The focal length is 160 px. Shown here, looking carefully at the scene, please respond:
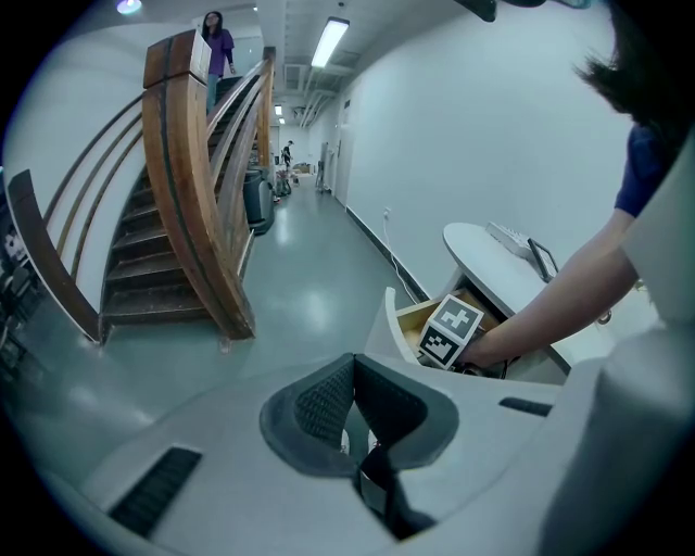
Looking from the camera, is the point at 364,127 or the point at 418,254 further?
the point at 364,127

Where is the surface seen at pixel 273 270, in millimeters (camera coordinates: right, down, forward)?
(-651, -44, 1301)

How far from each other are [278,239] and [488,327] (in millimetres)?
1860

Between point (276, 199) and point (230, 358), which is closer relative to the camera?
point (230, 358)

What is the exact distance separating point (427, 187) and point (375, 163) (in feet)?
2.920

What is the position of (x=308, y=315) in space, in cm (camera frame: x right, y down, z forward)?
(-27.1, 25.6, 103.1)

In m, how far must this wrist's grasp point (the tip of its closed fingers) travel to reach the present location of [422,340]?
0.178

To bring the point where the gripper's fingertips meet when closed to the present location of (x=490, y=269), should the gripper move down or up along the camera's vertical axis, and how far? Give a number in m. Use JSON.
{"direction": "up", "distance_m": 0.066}

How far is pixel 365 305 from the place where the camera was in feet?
3.782

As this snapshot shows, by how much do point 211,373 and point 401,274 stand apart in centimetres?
152.4

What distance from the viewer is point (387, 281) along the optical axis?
4.527 feet

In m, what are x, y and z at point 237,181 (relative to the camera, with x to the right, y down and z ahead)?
(-0.926, -0.772, 1.074)

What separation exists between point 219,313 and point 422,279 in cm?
130.7

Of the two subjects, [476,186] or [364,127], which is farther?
[364,127]

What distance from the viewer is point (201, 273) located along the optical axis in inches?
19.65

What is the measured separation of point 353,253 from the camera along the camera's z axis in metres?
1.656

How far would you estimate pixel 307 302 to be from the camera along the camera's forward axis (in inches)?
43.81

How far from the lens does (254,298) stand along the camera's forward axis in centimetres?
106.4

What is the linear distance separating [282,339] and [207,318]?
534 millimetres

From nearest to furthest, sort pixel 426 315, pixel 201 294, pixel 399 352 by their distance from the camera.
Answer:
pixel 399 352
pixel 426 315
pixel 201 294

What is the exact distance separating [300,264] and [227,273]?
83.6cm

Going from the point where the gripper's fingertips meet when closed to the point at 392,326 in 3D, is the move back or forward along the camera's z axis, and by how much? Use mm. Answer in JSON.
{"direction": "forward", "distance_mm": 117}

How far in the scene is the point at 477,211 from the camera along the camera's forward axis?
708mm

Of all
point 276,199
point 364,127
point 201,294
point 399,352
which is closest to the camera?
point 399,352

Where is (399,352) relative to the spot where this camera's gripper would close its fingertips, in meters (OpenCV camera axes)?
(0.056, 0.048, 0.092)

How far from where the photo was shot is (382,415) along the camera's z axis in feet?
0.248

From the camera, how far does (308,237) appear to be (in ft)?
5.922
